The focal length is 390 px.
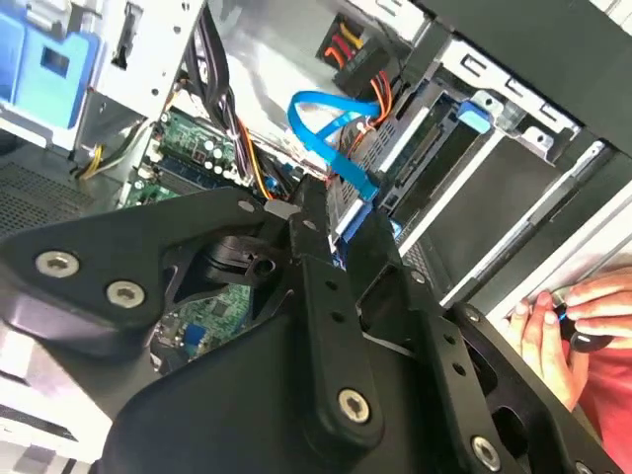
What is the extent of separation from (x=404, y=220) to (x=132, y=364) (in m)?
0.19

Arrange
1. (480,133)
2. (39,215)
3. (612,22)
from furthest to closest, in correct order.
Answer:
1. (39,215)
2. (480,133)
3. (612,22)

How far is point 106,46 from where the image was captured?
174mm

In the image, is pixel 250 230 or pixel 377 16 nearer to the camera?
pixel 250 230

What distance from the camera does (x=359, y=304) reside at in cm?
13.3

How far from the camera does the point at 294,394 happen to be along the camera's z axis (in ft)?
0.23

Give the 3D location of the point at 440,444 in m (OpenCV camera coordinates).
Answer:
(0.023, 0.039, 0.071)

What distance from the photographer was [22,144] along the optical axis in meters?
0.35

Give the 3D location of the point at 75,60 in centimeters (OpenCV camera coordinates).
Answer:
(-10.4, -7.6, 16.8)

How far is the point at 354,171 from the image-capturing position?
182 mm

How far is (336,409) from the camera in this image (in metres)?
0.06

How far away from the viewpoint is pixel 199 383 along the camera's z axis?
0.210 ft

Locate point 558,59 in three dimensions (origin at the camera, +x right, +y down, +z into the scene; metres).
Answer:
(0.105, -0.075, 0.167)

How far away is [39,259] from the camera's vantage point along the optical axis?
0.216ft

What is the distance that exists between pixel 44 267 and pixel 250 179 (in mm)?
281

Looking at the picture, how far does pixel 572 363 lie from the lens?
18.37 inches

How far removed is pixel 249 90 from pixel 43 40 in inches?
7.48

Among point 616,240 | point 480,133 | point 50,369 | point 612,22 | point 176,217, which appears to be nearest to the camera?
point 50,369

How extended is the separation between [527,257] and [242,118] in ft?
0.84

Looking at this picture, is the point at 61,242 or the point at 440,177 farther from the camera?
the point at 440,177

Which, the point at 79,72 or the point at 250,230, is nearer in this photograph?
the point at 250,230

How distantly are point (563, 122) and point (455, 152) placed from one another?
0.166 feet

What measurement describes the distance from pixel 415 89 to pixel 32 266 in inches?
8.75
